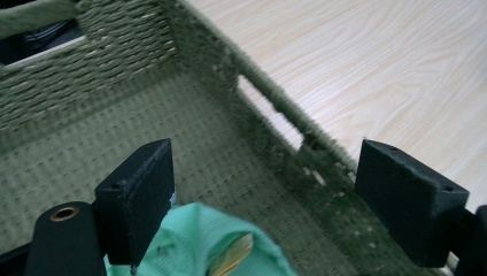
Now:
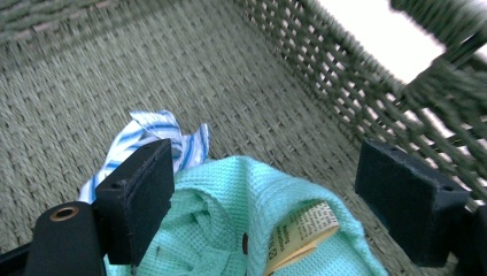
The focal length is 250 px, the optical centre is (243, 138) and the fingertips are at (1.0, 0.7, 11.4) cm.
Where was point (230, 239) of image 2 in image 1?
[190, 264]
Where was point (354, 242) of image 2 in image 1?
[277, 262]
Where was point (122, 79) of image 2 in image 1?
[114, 145]
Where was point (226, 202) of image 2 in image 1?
[186, 237]
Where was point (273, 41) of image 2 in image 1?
[229, 111]
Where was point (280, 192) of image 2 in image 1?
[217, 228]
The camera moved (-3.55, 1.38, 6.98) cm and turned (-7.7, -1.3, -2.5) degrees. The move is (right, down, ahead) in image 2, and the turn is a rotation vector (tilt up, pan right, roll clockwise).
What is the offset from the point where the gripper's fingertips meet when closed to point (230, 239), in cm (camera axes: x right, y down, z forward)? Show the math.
Match in image 1: (190, 264)
Lens distortion: small
Corrected for the turn = (190, 264) rotated by (7.7, 1.3, 2.5) degrees = (194, 222)
Disparity in x = 194 - 230 = -36 px
Pixels from centre = 194 - 243 = -49 px
Depth = (focal length * move right - pixels from centre * move ahead) / disparity = (250 * (-3.55) - (-49) * 6.98) / (-36) = (-887.5 - (-342.02)) / (-36) = -545.48 / (-36) = 15.2 cm
Right of the camera = (x - centre x) * depth / focal length = (230 - 243) * 15.2 / 250 = -0.8 cm
Down from the camera = (y - centre y) * depth / focal length = (239 - 138) * 15.2 / 250 = 6.1 cm
From the fingertips = (right, down, depth) - fingertips = (-0.8, 6.1, 15.2) - (1.0, 0.7, 11.4) = (-1.8, 5.4, 3.8) cm
Between the fingers? no
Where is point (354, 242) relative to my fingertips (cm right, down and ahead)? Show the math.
Match in image 1: (277, 262)
Lens distortion: small
Corrected for the turn = (277, 262) rotated by (7.7, 1.3, 2.5) degrees = (276, 224)
Disparity in x = 276 - 354 = -78 px
Pixels from centre = 276 - 243 = 33 px
Depth = (focal length * move right - pixels from centre * move ahead) / disparity = (250 * (-3.55) - 33 * 6.98) / (-78) = (-887.5 - 230.34) / (-78) = -1117.84 / (-78) = 14.3 cm
Right of the camera = (x - centre x) * depth / focal length = (354 - 243) * 14.3 / 250 = 6.3 cm
Down from the camera = (y - centre y) * depth / focal length = (242 - 138) * 14.3 / 250 = 5.9 cm
From the fingertips = (right, down, depth) - fingertips = (6.3, 5.9, 14.3) - (1.0, 0.7, 11.4) = (5.3, 5.2, 2.9) cm
Between the fingers? no
